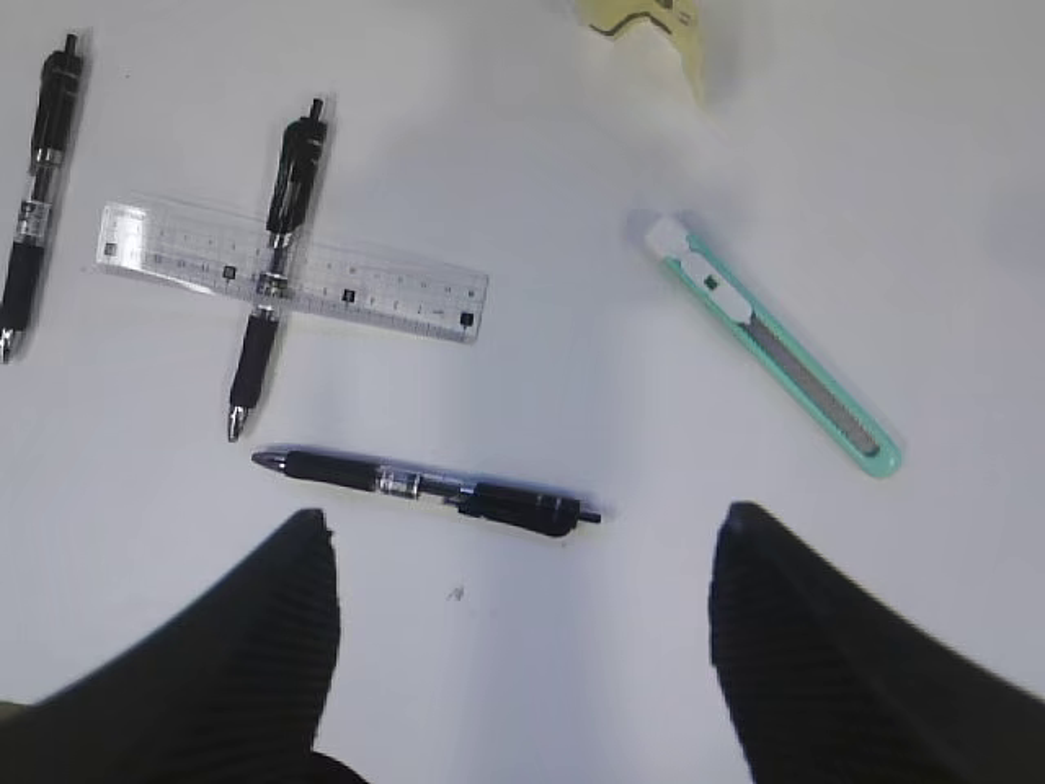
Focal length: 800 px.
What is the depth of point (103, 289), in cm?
35.6
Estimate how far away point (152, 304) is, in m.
0.353
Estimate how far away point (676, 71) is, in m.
0.319
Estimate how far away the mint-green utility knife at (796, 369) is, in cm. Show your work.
True size ≈ 12.8 cm
Edge pixels: (655, 224), (894, 470)
Size in the image = √((894 - 655)² + (470 - 224)²) = 343 px
Depth = focal length × true size / size in the image = 800 × 12.8 / 343 = 29.9 cm
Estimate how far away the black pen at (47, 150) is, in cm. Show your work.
True size ≈ 14.5 cm
Edge pixels: (10, 357), (69, 34)
Size in the image = √((69 - 10)² + (357 - 34)²) = 328 px
Depth = focal length × true size / size in the image = 800 × 14.5 / 328 = 35.4 cm
